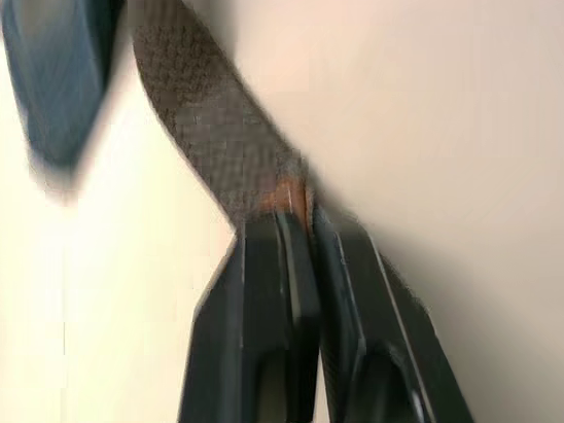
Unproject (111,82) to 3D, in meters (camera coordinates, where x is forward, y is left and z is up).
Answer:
(0.204, 0.088, 0.066)

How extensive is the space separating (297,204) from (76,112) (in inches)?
7.33

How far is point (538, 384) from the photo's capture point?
0.223ft

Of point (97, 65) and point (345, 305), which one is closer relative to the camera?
point (345, 305)

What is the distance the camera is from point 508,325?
71 millimetres

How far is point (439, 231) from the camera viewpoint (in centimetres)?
8.0

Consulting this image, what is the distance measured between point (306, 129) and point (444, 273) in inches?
1.97

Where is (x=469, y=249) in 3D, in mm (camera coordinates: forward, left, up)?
(76, -35, -7)

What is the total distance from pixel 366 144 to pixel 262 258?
1.61 inches

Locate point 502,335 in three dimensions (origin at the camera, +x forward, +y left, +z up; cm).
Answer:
(7.2, -3.9, -2.2)

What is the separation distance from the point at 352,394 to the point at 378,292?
0.052ft

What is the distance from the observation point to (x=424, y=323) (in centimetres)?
6.2

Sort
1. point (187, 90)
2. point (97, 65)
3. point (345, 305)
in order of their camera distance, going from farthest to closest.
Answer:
point (97, 65)
point (187, 90)
point (345, 305)

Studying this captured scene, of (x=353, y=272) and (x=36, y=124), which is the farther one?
(x=36, y=124)

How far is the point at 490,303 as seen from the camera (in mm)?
73

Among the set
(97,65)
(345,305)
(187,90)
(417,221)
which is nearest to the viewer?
(345,305)

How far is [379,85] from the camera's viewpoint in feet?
0.302

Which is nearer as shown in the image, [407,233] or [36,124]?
[407,233]

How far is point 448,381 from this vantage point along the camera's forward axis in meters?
0.057

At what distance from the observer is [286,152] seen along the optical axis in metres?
0.111

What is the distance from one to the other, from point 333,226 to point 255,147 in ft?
0.163

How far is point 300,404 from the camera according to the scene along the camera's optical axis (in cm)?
6.7
